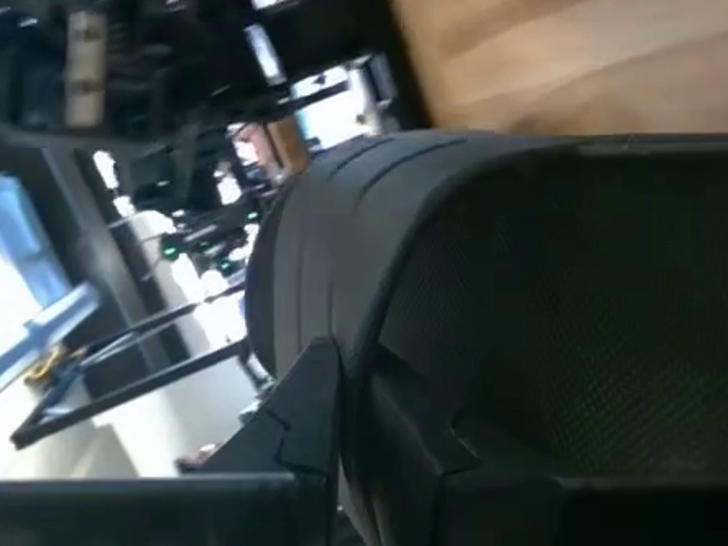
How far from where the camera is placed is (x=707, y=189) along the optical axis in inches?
4.15

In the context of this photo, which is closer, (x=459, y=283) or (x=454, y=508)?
(x=454, y=508)

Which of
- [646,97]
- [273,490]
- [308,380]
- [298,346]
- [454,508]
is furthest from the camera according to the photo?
[646,97]

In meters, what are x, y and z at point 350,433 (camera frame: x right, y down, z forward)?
(-0.002, 0.028, 0.093)

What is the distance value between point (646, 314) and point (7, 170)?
419.4 centimetres

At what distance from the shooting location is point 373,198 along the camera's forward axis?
11.4 cm

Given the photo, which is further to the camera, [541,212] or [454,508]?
[541,212]

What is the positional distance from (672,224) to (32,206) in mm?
4163

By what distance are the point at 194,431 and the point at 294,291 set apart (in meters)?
4.118

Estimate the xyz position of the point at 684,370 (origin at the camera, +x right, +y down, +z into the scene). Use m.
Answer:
(0.058, 0.018, 0.103)

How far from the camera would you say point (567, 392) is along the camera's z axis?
10.5 cm

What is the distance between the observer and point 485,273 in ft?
0.351

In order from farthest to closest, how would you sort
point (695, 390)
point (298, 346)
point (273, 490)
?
point (298, 346) → point (695, 390) → point (273, 490)

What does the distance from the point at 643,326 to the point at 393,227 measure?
0.169 ft

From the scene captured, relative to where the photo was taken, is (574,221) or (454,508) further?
(574,221)

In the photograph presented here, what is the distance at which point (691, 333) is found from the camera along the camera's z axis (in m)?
0.104

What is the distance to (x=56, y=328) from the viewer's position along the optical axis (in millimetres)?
2971

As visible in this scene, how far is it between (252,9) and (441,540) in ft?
1.206

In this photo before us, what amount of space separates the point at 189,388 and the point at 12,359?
1.626m

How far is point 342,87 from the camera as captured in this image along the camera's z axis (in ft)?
1.357

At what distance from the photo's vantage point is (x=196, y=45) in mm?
334

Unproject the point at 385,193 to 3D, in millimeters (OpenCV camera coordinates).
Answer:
(4, -16, 110)

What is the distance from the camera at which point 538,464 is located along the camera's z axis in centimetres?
6.4
